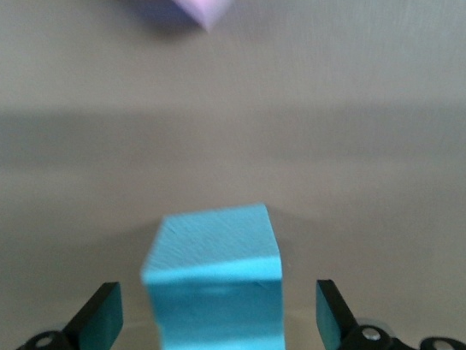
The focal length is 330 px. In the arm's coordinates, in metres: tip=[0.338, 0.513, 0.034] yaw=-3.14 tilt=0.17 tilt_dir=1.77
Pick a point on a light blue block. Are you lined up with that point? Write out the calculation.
Light blue block: pixel (215, 278)
Where the gripper would land: (220, 285)
Offset right in the picture ≈ -0.001 m
Offset up in the picture ≈ 0.024 m
Picture right, in the arm's axes = (cos(yaw), sin(yaw)) = (cos(-3.14), sin(-3.14)) = (-1.000, -0.002)
Picture up, in the arm's axes = (-sin(yaw), cos(yaw)) = (0.002, -1.000)
Move = offset right · picture right + offset up · picture up = -0.001 · (-1.000, -0.002) + 0.024 · (0.002, -1.000) = (0.001, -0.024) m
Target = tip + move = (0.338, 0.513) + (0.001, -0.024) = (0.339, 0.489) m
Length of the move = √(0.001² + (-0.024)²) = 0.024 m
Lined up (within 0.02 m)? 0.024 ≥ 0.02, so no
